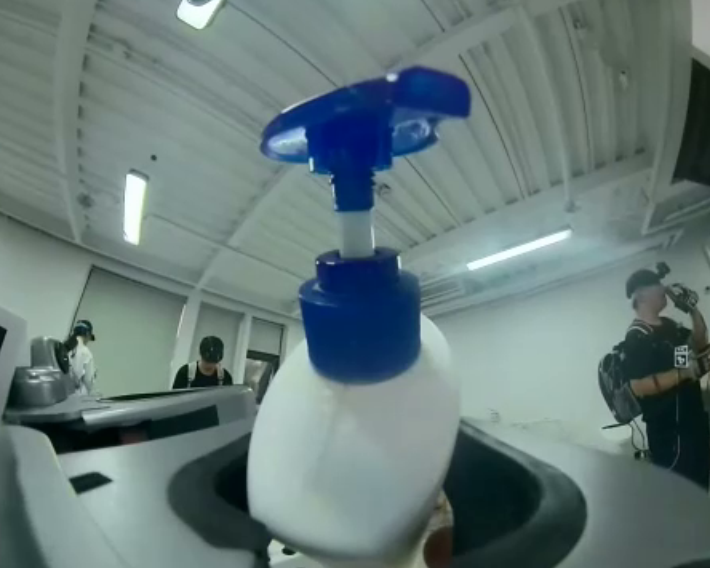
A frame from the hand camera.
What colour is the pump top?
Dark blue.
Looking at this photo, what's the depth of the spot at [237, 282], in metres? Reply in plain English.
The depth of the spot at [237, 282] is 3.82 m.
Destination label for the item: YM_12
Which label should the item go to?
YM_12
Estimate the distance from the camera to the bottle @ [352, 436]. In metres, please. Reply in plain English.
The camera sees the bottle @ [352, 436] at a depth of 0.06 m.
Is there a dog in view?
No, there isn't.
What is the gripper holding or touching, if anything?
It seems to be holding a white container with a blue pump top.
